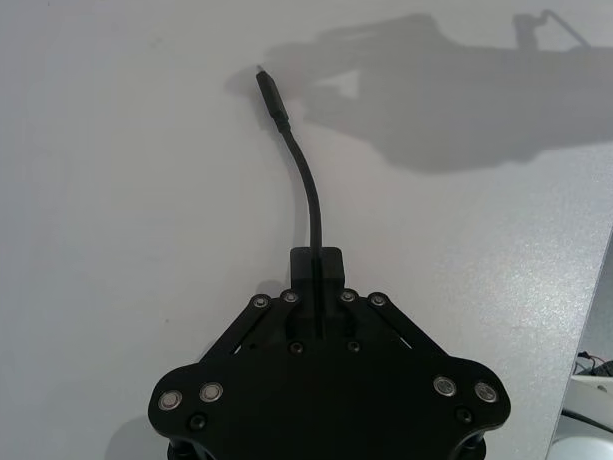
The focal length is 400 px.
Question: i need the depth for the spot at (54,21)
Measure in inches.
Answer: I'd estimate 10.1 in.

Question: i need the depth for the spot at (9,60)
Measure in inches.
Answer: I'd estimate 9.6 in.

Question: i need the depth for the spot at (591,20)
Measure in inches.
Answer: I'd estimate 9.1 in.

